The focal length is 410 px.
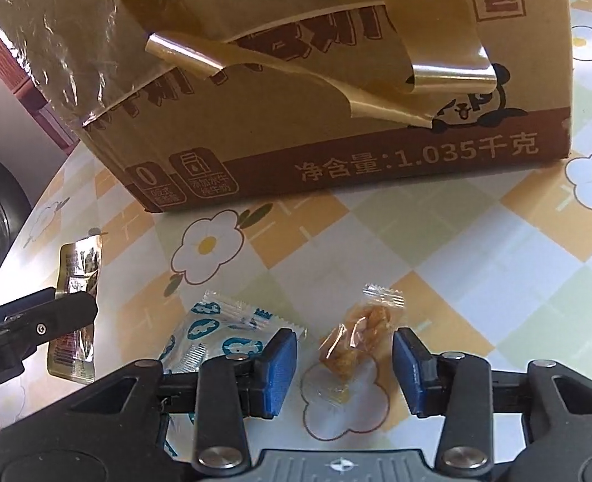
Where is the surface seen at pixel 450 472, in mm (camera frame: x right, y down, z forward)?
(22, 35, 52)

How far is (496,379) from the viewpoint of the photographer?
87mm

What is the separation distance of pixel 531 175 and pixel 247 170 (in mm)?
157

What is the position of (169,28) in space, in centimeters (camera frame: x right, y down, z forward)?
(-5.9, -9.5, 16.4)

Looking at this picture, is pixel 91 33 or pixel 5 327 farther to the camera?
pixel 91 33

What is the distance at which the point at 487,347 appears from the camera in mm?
149

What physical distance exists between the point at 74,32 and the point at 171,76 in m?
0.062

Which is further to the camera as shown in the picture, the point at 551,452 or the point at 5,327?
the point at 5,327

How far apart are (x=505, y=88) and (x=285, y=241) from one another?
14.1cm

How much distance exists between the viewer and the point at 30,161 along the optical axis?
1.050 m

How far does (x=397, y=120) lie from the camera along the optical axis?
12.4 centimetres

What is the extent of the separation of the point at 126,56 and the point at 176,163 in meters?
0.080

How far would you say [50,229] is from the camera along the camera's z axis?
1.336 feet

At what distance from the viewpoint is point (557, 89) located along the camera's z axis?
0.146 meters

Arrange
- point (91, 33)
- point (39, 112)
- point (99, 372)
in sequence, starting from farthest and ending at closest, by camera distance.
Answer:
point (39, 112), point (99, 372), point (91, 33)

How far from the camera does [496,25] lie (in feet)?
0.433

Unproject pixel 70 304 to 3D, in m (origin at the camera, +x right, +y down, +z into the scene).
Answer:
(-0.111, 0.031, 0.180)

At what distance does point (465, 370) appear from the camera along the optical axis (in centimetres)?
8.4

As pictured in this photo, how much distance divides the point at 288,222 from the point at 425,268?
90 millimetres

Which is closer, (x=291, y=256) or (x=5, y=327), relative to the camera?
(x=5, y=327)

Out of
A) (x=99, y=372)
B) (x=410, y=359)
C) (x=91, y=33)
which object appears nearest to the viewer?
(x=410, y=359)

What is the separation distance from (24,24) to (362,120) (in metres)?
0.198

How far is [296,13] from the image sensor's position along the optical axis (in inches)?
5.81
